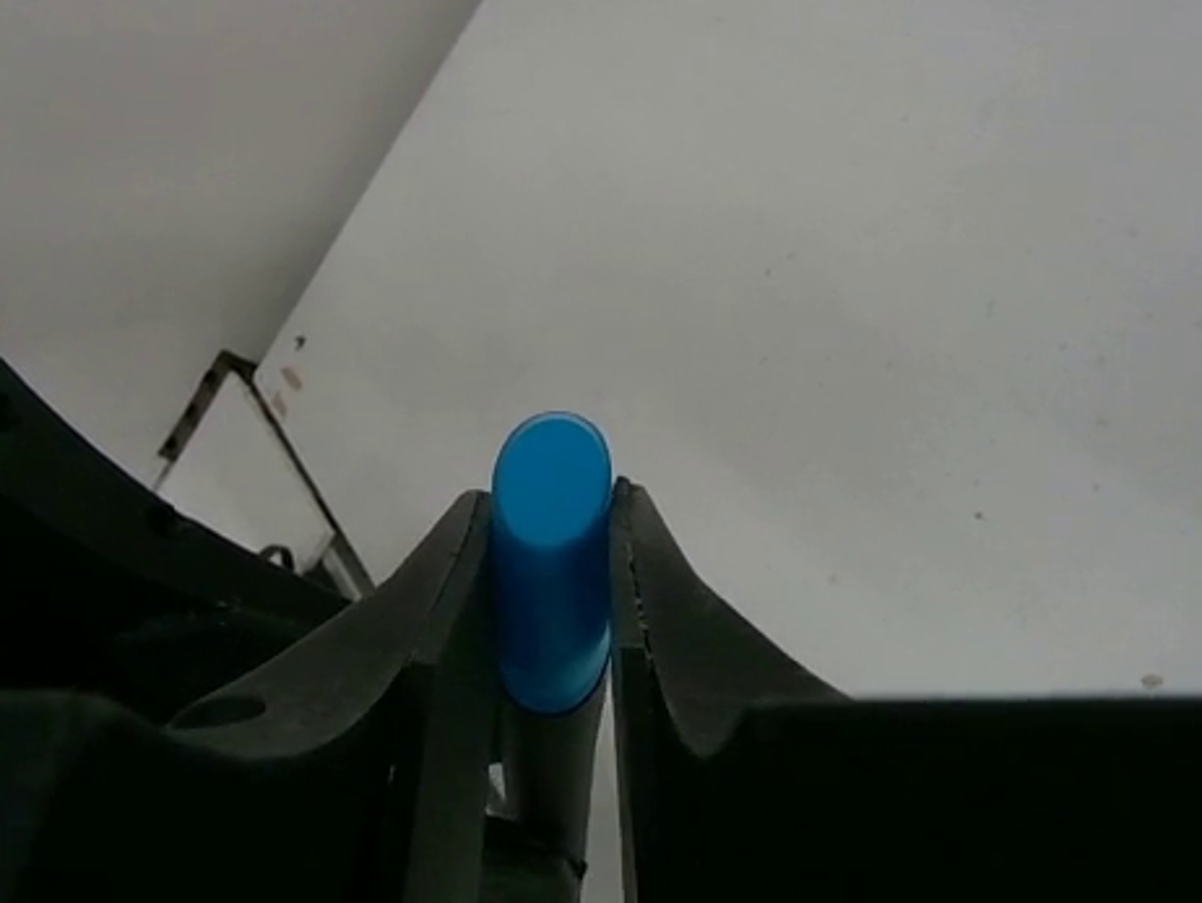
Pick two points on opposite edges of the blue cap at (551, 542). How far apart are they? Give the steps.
Physical size ≈ 4.1 cm
Endpoints: (551, 415), (551, 711)
Size in the image = 711 − 415 = 296 px
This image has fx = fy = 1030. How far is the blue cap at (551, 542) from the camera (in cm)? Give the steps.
Depth = focal length × physical size ÷ size in the image = 1030 × 4.1 ÷ 296 = 14.3 cm
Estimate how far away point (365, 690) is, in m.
0.077
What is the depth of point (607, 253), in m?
0.493
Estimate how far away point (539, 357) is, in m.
0.503
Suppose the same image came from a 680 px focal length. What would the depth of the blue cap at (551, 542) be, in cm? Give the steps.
Depth = focal length × physical size ÷ size in the image = 680 × 4.1 ÷ 296 = 9.4 cm
